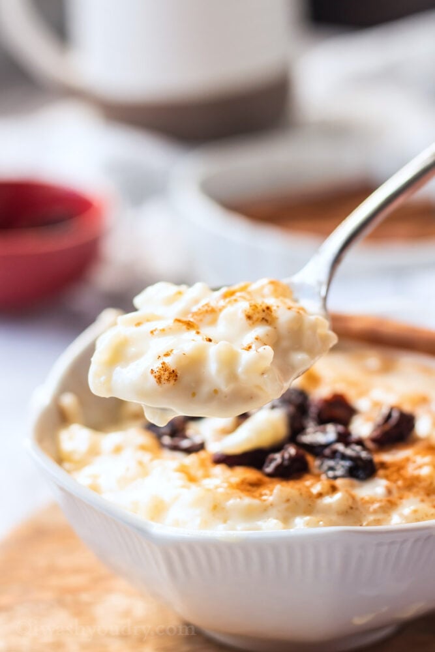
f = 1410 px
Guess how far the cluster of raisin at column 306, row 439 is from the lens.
31.6 centimeters
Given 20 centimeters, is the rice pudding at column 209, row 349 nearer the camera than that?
No
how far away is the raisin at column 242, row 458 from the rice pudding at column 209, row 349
3.5 centimeters
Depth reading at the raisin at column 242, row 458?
30.8 centimeters
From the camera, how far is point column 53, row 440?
31.9 centimeters
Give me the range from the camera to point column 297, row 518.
28.6 centimeters
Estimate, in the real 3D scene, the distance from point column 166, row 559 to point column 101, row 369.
4.1 centimeters
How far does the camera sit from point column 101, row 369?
28.9 centimeters
